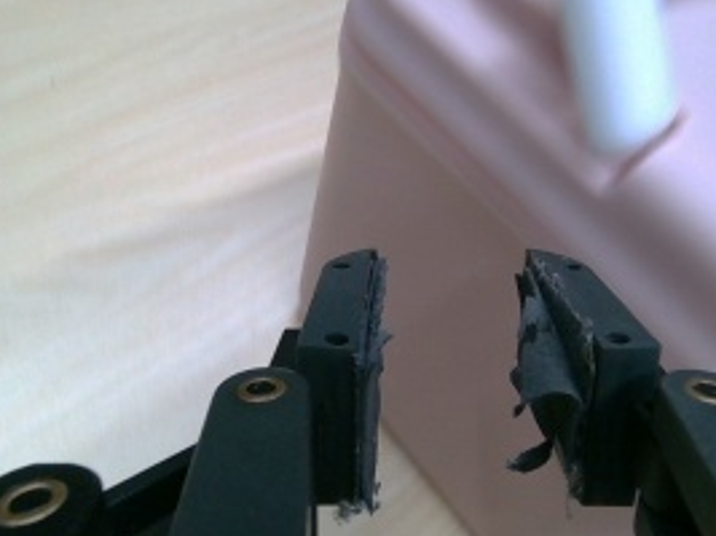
What is the distance between the camera and the spot at (604, 266)?
9.7 centimeters

Looking at this photo, what's the depth of the pink box near (690, 242)?
10.0 centimeters

How much farther from the camera is the spot at (191, 422) than the spot at (347, 467)?
13.0 centimeters

What is the distance between the camera and the spot at (534, 526)?
17.3 centimeters

What depth would a depth sensor at the camera report for the spot at (258, 389)?
7.3 centimeters

Which is the closer of the two, the spot at (639, 288) or the spot at (422, 389)?
the spot at (639, 288)

distance the spot at (422, 389) and the pink box near (690, 242)
10.4 centimeters

